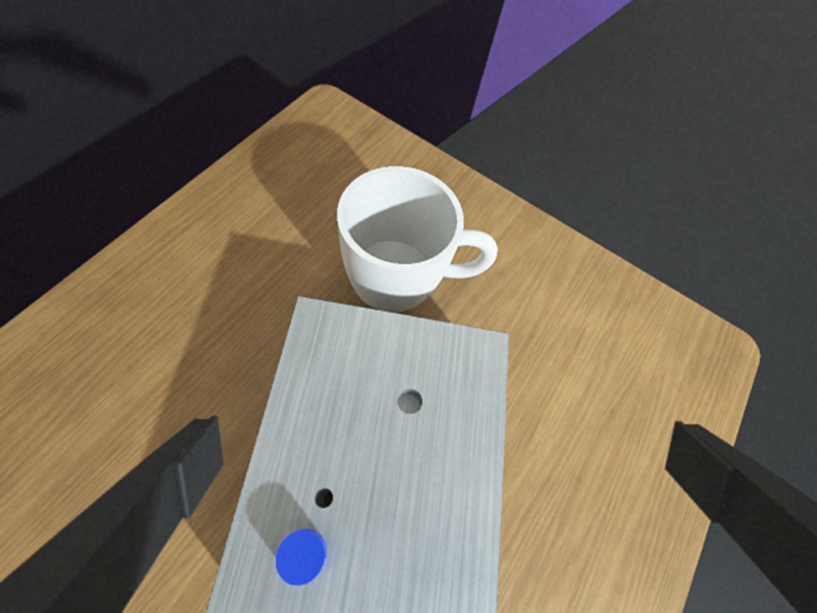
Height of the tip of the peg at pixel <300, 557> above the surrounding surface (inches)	0.6
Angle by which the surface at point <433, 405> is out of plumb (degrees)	90
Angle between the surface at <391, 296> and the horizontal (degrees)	85
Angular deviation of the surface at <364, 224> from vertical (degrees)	6
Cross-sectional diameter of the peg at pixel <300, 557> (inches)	0.8
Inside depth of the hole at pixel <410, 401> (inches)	0.4
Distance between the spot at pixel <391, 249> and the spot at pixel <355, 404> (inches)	5.5
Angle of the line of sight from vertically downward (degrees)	26
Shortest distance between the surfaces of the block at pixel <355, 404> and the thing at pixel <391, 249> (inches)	0.8
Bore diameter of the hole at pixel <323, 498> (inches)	0.3
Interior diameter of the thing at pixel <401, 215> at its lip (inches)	2.6
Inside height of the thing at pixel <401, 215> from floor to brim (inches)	2.7
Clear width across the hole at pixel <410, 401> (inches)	0.5
